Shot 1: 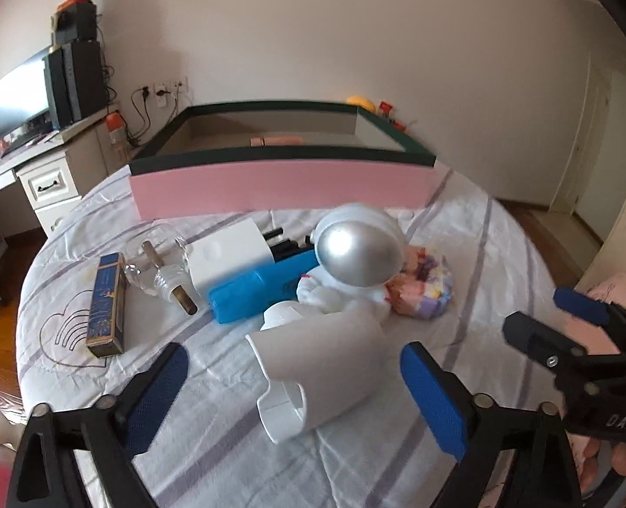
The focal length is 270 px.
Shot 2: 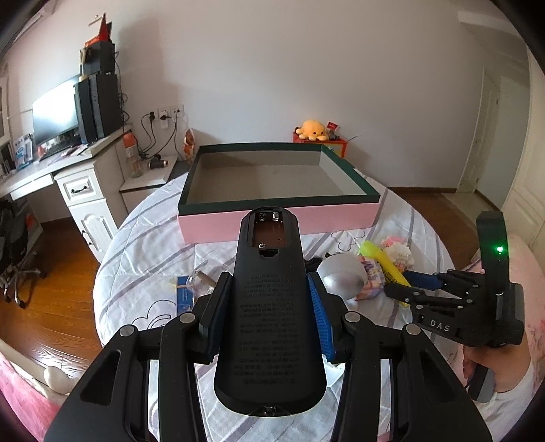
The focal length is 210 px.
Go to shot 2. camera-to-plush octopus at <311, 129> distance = 119.2 cm
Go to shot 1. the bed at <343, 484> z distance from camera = 8.2 cm
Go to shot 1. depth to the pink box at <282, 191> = 22.6 cm
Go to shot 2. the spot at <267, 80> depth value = 110.6 cm
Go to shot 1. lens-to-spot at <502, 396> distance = 11.2 cm
